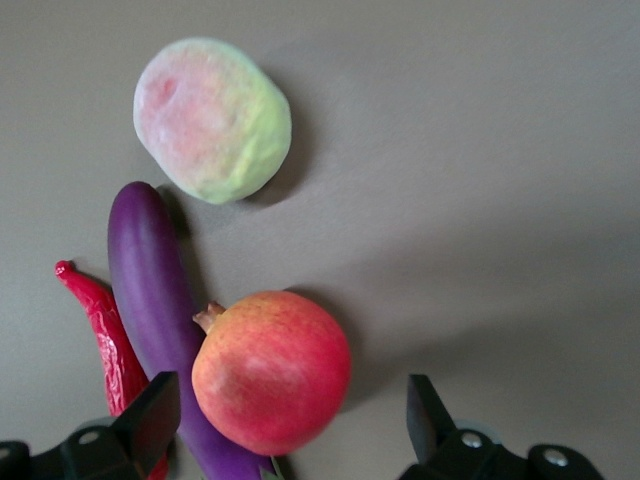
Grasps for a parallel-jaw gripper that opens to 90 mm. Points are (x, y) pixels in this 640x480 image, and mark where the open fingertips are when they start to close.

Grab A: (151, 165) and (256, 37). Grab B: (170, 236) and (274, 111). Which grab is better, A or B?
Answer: A

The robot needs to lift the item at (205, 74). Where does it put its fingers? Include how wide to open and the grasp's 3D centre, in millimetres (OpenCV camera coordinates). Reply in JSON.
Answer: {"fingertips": [[181, 206], [259, 42]], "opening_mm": 90, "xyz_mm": [-52, -58, 194]}

